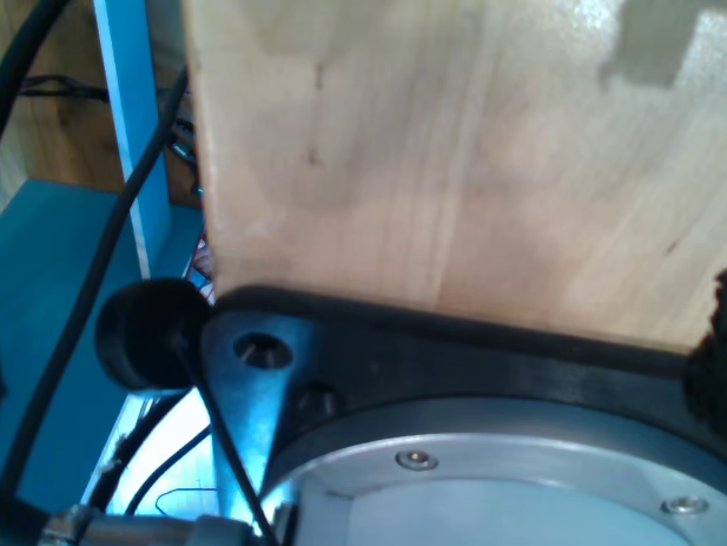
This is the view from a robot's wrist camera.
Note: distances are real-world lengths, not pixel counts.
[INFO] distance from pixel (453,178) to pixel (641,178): 0.028 m
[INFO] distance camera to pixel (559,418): 0.140 m
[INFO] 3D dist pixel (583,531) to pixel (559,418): 0.022 m
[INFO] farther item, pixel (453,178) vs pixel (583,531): pixel (583,531)
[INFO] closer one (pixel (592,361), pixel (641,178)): pixel (641,178)
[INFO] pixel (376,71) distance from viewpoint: 0.102 m
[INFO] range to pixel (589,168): 0.109 m
